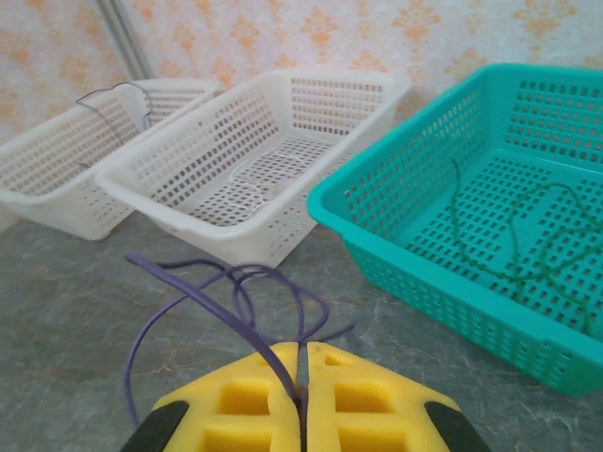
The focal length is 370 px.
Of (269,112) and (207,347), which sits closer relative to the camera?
(207,347)

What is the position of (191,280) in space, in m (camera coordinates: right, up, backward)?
(-0.129, -0.065, -0.417)

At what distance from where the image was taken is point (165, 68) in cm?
75.2

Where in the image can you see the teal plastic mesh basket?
(377,201)

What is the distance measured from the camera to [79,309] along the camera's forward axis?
0.42 metres

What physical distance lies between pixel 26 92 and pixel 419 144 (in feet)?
2.14

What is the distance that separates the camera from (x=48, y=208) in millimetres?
425

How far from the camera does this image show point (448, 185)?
17.38 inches

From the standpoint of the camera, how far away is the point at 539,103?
1.435ft

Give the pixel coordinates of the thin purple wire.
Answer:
(192, 292)

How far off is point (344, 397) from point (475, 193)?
1.358 ft

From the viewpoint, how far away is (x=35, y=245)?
20.99 inches

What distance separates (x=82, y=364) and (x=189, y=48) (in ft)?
1.88

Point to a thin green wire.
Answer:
(513,221)

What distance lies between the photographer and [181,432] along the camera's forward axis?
5.6cm

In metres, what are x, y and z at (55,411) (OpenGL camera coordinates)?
(-0.223, -0.168, -0.325)

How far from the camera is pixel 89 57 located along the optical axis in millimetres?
694

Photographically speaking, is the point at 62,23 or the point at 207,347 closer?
the point at 207,347

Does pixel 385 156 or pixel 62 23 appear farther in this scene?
pixel 62 23

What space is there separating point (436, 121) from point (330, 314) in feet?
0.78
